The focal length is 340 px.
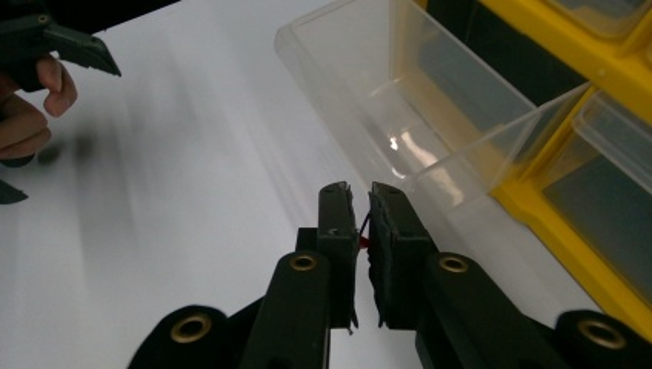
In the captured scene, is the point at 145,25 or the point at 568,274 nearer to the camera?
the point at 568,274

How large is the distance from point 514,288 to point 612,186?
0.079m

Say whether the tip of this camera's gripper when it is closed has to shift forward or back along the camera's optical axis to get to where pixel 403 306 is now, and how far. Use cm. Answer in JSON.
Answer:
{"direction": "back", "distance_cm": 3.8}

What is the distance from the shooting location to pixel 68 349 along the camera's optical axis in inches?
8.58

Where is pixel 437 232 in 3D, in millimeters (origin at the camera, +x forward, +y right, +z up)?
(223, 75, -33)

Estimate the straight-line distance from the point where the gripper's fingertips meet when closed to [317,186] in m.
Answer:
0.141

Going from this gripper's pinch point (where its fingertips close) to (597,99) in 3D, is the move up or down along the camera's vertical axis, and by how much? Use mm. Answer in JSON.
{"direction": "up", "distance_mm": 41}

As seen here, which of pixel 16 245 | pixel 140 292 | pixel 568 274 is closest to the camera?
pixel 568 274

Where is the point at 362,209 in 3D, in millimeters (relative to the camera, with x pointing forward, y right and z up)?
(236, 26, -18)

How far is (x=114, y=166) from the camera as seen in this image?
0.288 m

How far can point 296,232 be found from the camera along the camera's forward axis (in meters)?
0.236

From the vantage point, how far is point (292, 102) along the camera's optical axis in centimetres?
29.8

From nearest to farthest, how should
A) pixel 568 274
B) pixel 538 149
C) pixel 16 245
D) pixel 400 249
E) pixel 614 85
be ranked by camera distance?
pixel 400 249, pixel 614 85, pixel 538 149, pixel 568 274, pixel 16 245

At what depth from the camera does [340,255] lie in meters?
0.072

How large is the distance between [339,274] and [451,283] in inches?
0.92

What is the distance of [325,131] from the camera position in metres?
0.277

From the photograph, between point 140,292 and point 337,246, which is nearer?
point 337,246

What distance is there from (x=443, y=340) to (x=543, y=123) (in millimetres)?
132

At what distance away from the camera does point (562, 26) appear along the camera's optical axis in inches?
5.43

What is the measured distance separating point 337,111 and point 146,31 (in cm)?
33.8

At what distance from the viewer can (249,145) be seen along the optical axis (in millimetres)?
280

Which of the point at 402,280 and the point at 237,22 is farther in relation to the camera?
the point at 237,22

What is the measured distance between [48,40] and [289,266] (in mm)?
247

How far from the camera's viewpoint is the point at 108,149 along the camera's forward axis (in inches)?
11.75

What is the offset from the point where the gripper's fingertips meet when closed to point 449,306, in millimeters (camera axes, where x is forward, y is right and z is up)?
(-57, 12, -14)

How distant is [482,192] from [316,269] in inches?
7.23

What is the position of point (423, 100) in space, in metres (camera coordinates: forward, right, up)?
(0.250, 0.073, 0.063)
